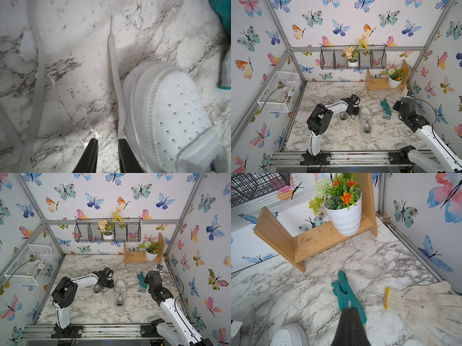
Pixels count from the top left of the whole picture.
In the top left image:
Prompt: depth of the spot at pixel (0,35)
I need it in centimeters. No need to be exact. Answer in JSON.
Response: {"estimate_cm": 8}

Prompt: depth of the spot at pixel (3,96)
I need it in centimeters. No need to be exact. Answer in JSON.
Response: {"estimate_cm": 8}

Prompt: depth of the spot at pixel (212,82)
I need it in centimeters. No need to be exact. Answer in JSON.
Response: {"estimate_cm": 19}

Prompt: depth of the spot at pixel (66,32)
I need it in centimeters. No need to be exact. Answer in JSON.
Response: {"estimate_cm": 10}

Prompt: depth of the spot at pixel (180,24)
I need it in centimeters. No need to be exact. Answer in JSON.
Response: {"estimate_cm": 15}

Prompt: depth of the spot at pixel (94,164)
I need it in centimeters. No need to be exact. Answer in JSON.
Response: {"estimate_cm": 8}

